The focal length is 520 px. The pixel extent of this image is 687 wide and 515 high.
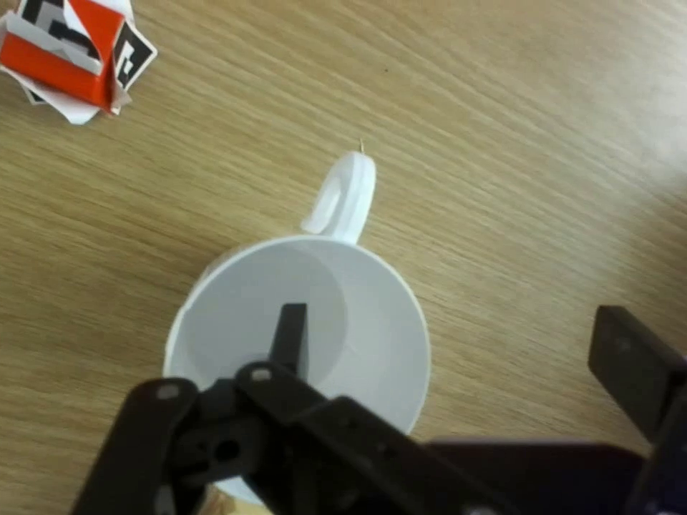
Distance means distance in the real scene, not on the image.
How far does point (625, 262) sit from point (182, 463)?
0.23 m

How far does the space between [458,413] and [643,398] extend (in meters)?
0.12

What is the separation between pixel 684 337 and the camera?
269 millimetres

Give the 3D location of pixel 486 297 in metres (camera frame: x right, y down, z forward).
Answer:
(0.065, 0.018, 0.238)

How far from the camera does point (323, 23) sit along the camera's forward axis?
0.695ft

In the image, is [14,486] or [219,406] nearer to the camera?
[219,406]

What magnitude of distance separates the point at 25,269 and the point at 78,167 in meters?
0.04

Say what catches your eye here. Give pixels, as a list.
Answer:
- mug (385, 336)

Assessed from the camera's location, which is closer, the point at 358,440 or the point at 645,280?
the point at 358,440

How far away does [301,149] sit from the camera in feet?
0.70

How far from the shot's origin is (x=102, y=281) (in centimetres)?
19.7

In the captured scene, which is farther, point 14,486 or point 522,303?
point 522,303

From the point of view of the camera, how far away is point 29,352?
0.19m

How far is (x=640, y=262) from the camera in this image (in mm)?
259

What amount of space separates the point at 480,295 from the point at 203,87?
146 millimetres

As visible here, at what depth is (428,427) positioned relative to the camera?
23.5 cm

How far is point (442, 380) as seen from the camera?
234 millimetres

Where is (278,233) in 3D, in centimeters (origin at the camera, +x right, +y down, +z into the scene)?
(-2.6, -1.0, 21.3)
